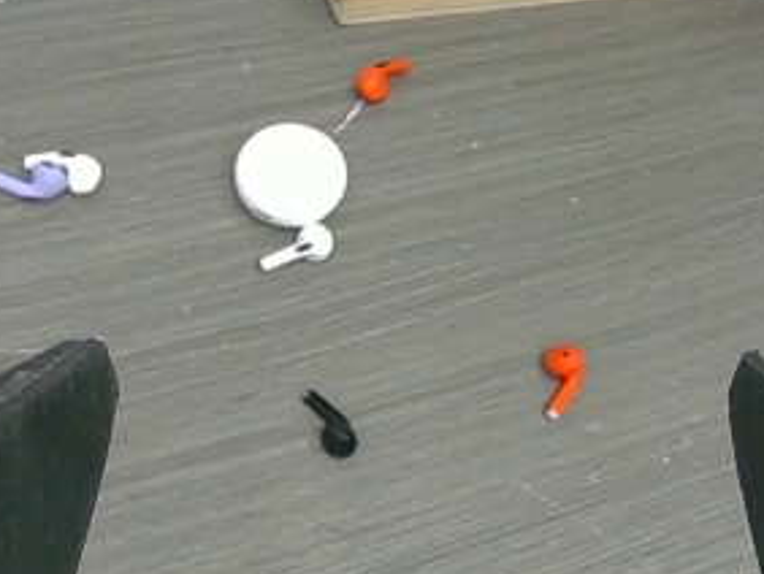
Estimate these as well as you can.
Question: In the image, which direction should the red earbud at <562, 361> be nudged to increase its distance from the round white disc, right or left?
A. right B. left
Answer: A. right

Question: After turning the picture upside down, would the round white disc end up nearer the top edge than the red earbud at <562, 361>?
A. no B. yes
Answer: A. no

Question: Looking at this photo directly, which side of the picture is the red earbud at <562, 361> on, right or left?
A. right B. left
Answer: A. right

